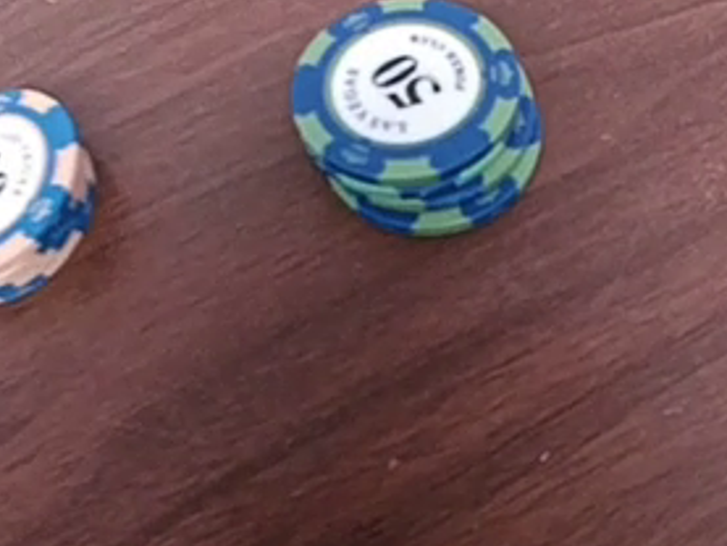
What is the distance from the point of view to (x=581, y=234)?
5.95 inches

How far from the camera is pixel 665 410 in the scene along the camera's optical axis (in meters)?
0.14

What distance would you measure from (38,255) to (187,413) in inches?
1.60

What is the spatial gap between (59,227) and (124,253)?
0.045 feet

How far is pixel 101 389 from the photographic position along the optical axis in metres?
0.15

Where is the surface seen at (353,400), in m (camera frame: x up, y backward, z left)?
(-0.021, -0.145, 0.002)

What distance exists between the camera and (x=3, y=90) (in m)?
0.18

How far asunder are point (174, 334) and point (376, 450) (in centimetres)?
4.2

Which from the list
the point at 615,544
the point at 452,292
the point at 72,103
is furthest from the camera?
the point at 72,103

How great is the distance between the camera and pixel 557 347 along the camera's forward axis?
144mm

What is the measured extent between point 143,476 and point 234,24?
0.09m

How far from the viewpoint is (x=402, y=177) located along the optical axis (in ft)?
0.47

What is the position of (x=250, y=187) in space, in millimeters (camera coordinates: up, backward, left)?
(16, -164, 21)

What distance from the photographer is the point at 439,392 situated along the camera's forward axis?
0.14 m

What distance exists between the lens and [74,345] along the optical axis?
6.15 inches

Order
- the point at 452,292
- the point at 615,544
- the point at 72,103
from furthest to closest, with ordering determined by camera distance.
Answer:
1. the point at 72,103
2. the point at 452,292
3. the point at 615,544

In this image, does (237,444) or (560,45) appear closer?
(237,444)

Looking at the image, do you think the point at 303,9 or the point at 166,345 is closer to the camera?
the point at 166,345

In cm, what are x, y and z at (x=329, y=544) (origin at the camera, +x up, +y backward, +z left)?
(-4.3, -13.6, 0.6)

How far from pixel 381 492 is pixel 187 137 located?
0.08 meters

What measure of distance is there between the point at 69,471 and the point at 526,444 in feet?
0.26

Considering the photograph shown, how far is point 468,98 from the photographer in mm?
149
